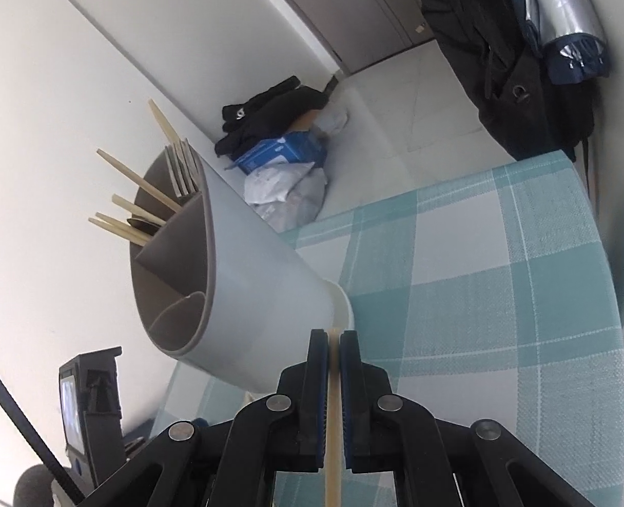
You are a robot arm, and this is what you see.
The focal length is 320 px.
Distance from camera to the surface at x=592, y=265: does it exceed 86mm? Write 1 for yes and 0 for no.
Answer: 1
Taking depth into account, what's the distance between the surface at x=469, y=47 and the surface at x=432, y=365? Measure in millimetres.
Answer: They're about 332mm apart.
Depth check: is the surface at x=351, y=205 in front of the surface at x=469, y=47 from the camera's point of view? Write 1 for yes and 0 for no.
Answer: 0
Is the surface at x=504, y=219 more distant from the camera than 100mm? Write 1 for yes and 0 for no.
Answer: 1
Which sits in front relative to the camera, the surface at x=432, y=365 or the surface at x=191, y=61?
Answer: The surface at x=432, y=365 is nearer.
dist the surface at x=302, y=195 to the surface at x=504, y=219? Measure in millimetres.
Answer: Close to 1003mm.
